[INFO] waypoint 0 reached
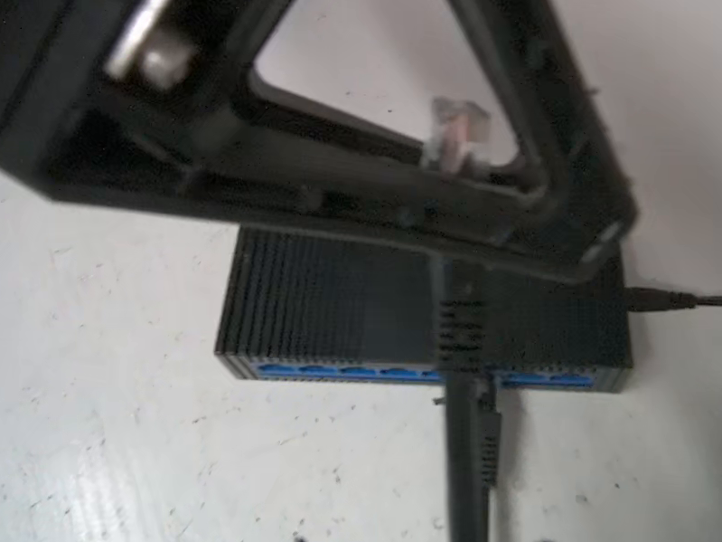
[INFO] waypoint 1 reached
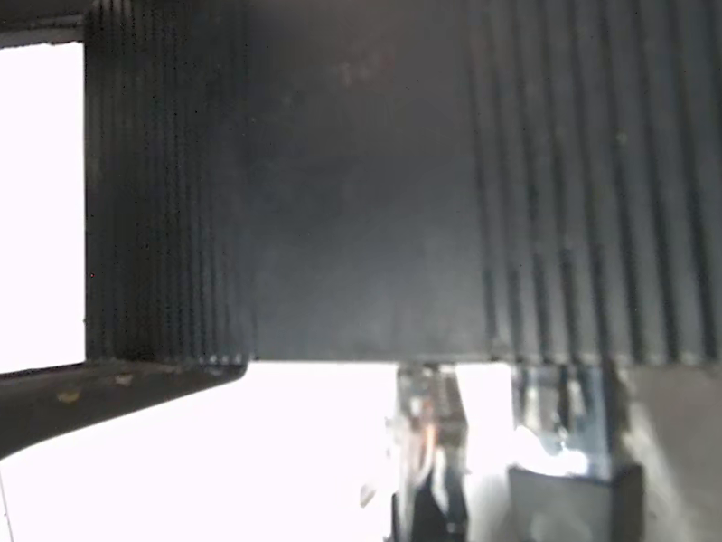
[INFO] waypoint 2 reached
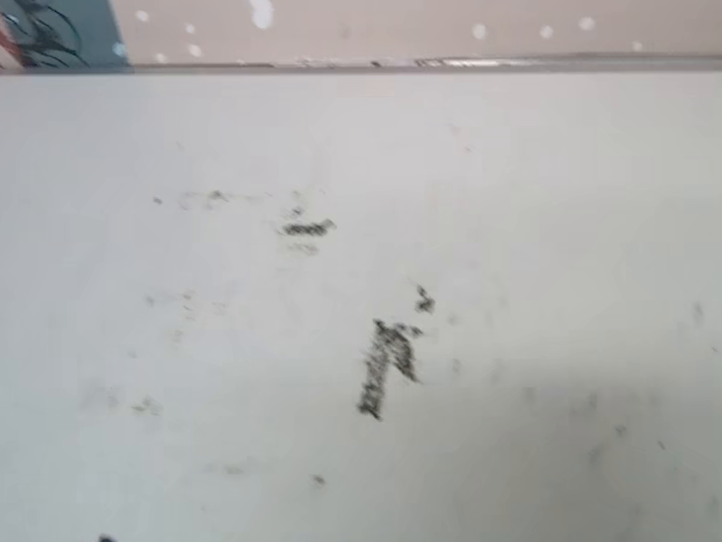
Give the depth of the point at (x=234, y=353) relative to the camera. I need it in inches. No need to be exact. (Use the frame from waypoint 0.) 8
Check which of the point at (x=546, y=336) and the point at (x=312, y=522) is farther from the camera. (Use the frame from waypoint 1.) point at (x=312, y=522)
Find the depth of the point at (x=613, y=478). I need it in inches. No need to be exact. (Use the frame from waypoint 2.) 9
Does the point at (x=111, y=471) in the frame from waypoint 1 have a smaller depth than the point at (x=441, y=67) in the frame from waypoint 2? Yes
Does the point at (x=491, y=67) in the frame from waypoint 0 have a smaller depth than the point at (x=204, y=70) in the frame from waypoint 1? Yes
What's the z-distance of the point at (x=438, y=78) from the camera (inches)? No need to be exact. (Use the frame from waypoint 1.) 3
